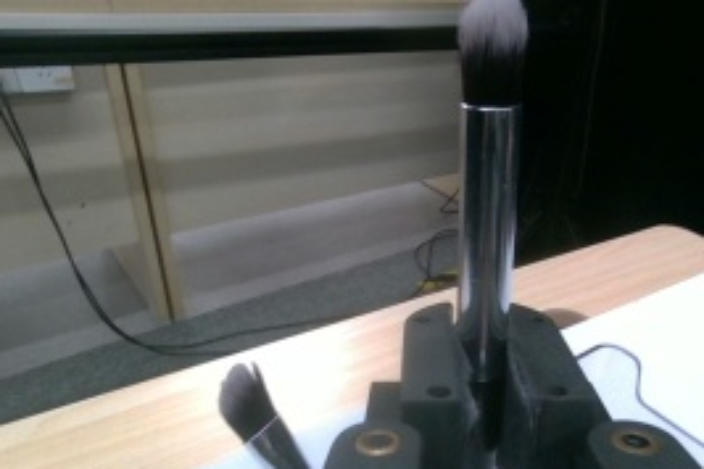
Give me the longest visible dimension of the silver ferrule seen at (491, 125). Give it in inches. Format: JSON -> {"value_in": 1.6}
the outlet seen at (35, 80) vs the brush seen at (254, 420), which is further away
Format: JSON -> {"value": "outlet"}
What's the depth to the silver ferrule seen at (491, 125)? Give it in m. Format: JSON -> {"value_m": 0.080}
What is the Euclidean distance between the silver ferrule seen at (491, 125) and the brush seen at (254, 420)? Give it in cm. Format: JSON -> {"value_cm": 7.6}
